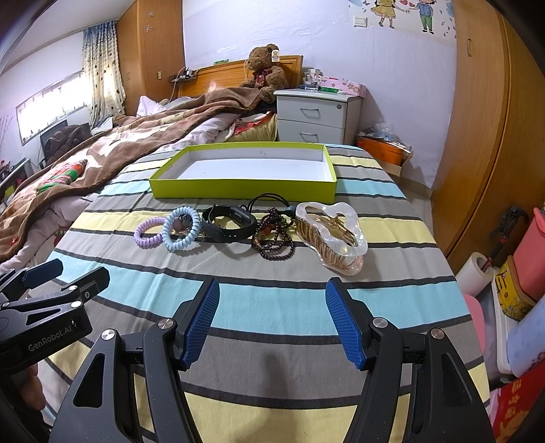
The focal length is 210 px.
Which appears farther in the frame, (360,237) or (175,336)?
(360,237)

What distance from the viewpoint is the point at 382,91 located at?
1.012 meters

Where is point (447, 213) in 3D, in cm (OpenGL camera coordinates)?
(82.7, 7.3, -72.2)

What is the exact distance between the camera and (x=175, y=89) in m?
1.758

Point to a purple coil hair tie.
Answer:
[148, 232]

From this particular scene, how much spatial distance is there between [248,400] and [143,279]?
156mm

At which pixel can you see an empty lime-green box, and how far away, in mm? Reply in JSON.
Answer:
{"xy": [244, 170], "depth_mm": 353}

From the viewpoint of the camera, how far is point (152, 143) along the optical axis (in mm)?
726

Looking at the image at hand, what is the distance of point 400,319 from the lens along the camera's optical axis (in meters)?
0.146

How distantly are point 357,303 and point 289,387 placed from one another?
0.085 meters

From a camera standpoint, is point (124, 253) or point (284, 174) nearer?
point (124, 253)

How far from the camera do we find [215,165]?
1.233 feet

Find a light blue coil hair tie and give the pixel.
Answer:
(181,228)

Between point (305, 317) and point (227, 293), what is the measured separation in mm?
72

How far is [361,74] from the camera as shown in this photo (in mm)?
1016

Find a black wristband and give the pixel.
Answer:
(229, 223)

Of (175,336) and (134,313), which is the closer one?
(175,336)

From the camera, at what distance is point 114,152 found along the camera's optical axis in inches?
25.95

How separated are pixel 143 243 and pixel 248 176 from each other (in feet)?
0.639

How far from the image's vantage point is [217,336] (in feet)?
0.481

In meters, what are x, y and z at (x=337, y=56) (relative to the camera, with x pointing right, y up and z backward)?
(0.452, 1.178, -1.015)
